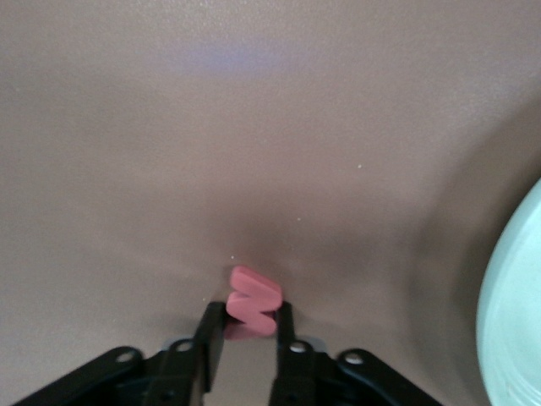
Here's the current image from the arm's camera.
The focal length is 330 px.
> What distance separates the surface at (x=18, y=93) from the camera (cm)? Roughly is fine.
Roughly 13 cm.
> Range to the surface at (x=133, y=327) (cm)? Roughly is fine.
Roughly 16 cm.
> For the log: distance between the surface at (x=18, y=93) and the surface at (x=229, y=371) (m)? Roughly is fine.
Roughly 0.16 m.
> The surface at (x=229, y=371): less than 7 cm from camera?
No.
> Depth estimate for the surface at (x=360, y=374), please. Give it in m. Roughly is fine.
Roughly 0.10 m.
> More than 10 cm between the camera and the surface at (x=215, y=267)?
Yes.
